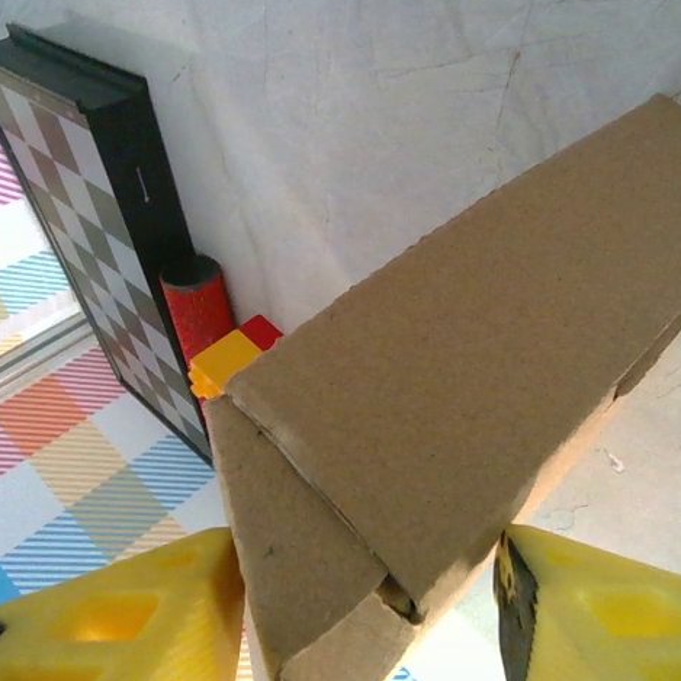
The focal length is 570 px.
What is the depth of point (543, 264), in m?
0.105
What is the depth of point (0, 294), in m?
0.676
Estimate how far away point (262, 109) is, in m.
0.264
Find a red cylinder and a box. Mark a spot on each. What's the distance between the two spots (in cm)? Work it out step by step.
Red cylinder: pixel (196, 302), depth ≈ 37.7 cm
Box: pixel (482, 369), depth ≈ 9.0 cm
Offset in the image plane ≈ 13.1 cm
Depth offset = 37.7 − 9.0 = 28.7 cm
Distance = √(offset in the image plane² + depth offset²) = √(13.1² + 28.7²) = 31.5 cm
